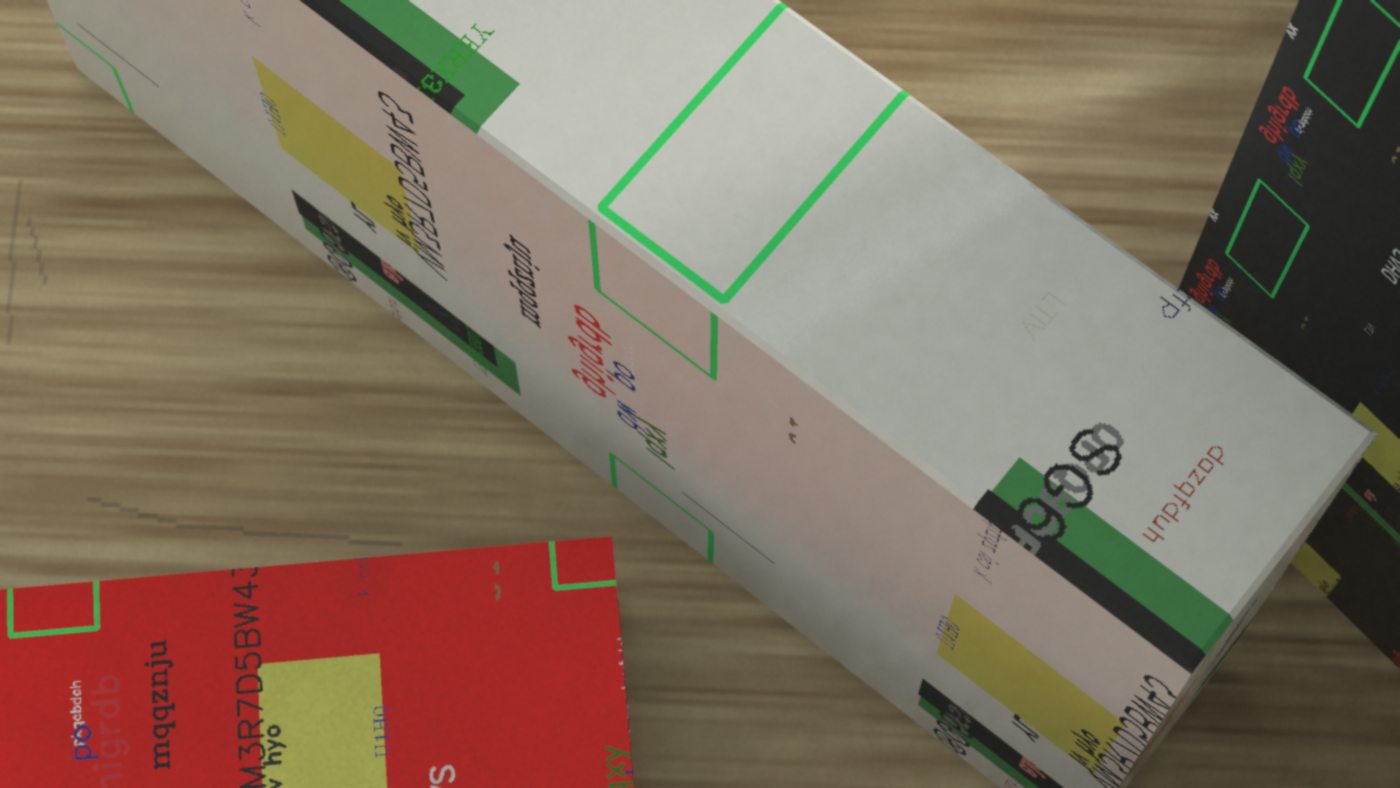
Say how far pixel (x=1156, y=258) is from pixel (x=911, y=176).
1: 16.2 centimeters
2: 11.4 centimeters
Answer: 2
Say how far pixel (x=1097, y=58) is from pixel (x=642, y=605).
1: 33.7 centimeters
2: 11.2 centimeters
3: 58.5 centimeters
4: 19.5 centimeters
Answer: 2
Say how far pixel (x=658, y=497) is from pixel (x=1399, y=657).
1: 20.8 centimeters
2: 10.8 centimeters
Answer: 2
Find the depth of pixel (x=642, y=605).
1: 29.6 centimeters
2: 42.0 centimeters
Answer: 2
Say the depth of pixel (x=595, y=515).
1: 26.7 centimeters
2: 42.5 centimeters
Answer: 2
Less than 73 centimeters from the camera: is that where pixel (x=1156, y=258) is?
1: No
2: Yes
Answer: 2
What's nearer the camera in this picture, pixel (x=911, y=176) or pixel (x=1097, y=58)?
1: pixel (x=911, y=176)
2: pixel (x=1097, y=58)
Answer: 1
